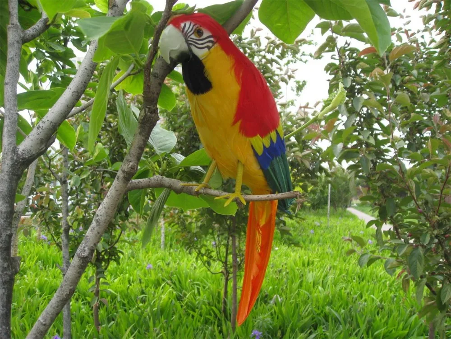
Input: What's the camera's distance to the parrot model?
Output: around 77.0 cm
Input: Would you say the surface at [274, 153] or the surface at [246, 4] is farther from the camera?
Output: the surface at [274, 153]
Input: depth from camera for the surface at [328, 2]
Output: around 60.8 cm
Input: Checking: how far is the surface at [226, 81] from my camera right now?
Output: around 74.3 cm
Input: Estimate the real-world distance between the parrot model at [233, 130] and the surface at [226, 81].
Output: around 7.8 cm
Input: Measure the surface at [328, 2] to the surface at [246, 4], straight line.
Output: around 11.6 cm
